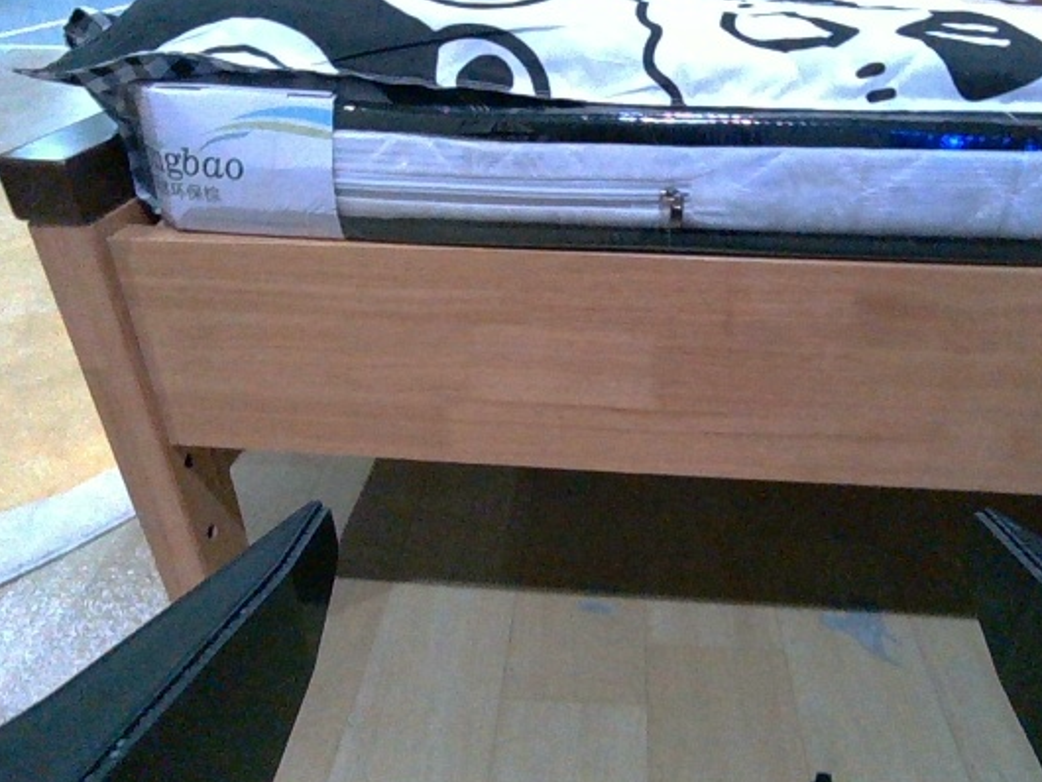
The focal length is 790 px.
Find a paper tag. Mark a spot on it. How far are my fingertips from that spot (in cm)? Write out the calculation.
Where the fingertips would meet: at (644, 538), depth: about 10.2 cm
Paper tag: at (236, 154), depth: about 44.7 cm
Forward = object depth - fingertip depth = 44.7 - 10.2 = 34.5 cm
Right of the fingertips: about -20.3 cm
Down from the fingertips: about -14.7 cm
Total distance = sqrt(forward^2 + right^2 + down^2) = sqrt(34.5^2 + (-20.3)^2 + (-14.7)^2) = 42.6 cm
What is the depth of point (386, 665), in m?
0.715
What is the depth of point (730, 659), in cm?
73.1
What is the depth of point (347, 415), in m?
0.531
